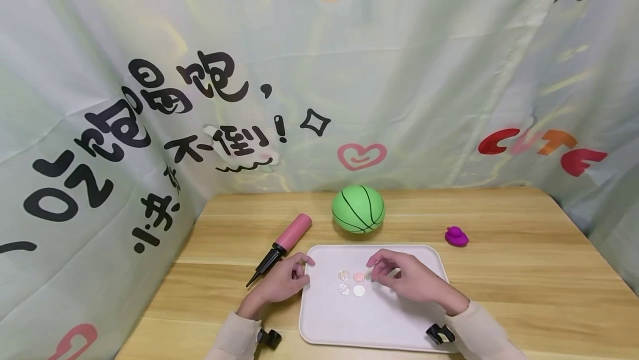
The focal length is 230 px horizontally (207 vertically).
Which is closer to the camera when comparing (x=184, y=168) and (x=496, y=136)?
(x=496, y=136)

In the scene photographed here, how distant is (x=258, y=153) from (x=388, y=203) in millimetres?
396

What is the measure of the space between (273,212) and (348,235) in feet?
0.787

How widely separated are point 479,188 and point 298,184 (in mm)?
521

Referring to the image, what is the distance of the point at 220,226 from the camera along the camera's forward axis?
0.698m

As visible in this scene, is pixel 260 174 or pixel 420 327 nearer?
pixel 420 327

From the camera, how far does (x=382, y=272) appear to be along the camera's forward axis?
0.483m

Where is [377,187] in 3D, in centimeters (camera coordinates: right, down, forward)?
(18.3, 2.5, 69.2)

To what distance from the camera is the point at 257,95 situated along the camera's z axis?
0.489m

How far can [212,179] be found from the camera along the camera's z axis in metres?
0.737

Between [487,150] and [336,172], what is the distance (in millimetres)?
370

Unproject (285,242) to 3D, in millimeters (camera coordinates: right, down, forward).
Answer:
(-74, 172, 586)

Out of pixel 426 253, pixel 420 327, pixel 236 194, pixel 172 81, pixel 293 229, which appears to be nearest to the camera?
pixel 420 327

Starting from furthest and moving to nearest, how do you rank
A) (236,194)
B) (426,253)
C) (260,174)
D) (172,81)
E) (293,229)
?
(236,194) → (260,174) → (293,229) → (426,253) → (172,81)

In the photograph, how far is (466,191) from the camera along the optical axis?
2.191ft

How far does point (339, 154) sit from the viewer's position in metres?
0.596

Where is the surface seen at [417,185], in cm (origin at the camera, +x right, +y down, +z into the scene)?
(29.7, 1.8, 67.8)

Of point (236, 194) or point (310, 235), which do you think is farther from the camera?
point (236, 194)

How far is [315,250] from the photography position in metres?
0.583

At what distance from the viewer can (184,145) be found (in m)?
0.617

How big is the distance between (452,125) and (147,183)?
68.0 centimetres

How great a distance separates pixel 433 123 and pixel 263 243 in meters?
0.528

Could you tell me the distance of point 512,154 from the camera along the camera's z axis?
55.7cm
